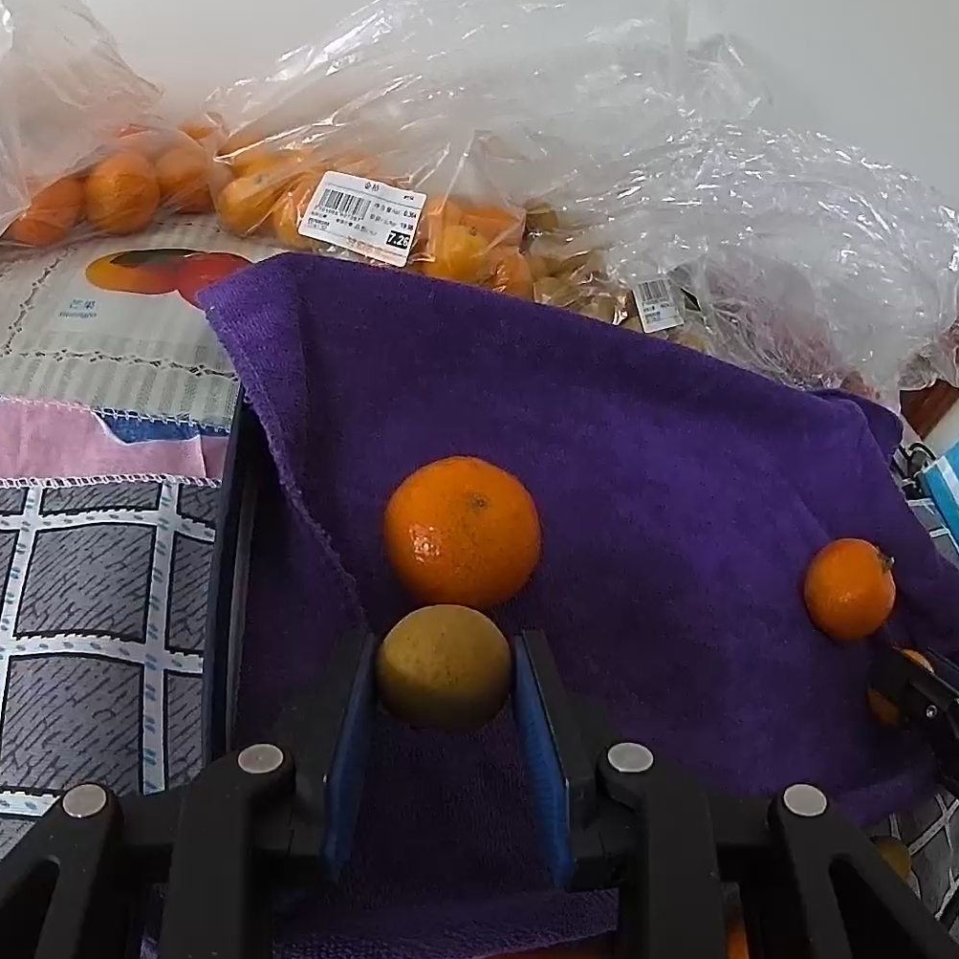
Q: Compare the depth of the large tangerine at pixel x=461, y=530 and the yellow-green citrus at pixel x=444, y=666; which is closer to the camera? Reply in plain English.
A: It looks like the yellow-green citrus is nearer.
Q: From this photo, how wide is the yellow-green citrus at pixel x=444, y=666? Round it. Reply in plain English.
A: Probably around 1 inch.
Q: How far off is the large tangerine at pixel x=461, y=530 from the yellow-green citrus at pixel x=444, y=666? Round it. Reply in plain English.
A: About 2 inches.
